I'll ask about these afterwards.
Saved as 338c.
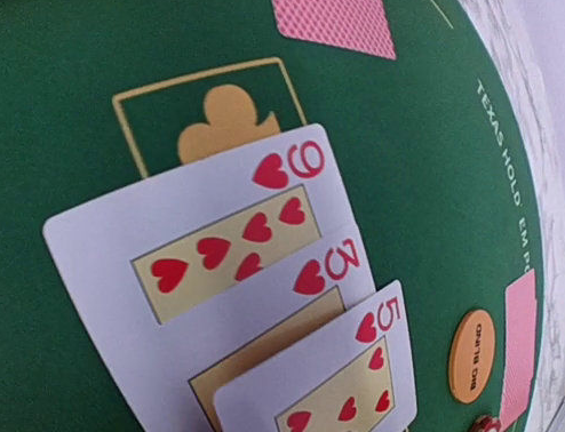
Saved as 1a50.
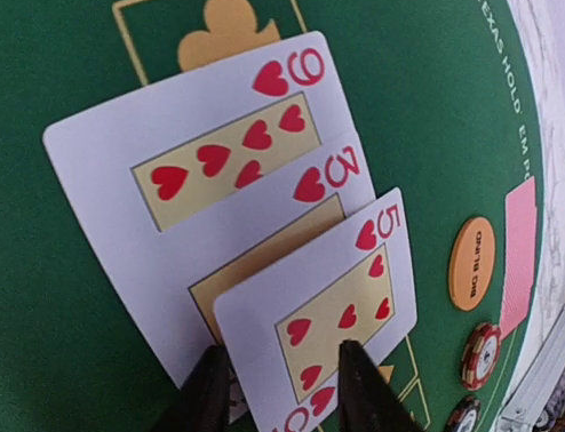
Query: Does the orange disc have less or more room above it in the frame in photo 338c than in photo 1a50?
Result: more
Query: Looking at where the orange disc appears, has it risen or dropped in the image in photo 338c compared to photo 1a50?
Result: dropped
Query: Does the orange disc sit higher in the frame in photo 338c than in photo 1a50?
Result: no
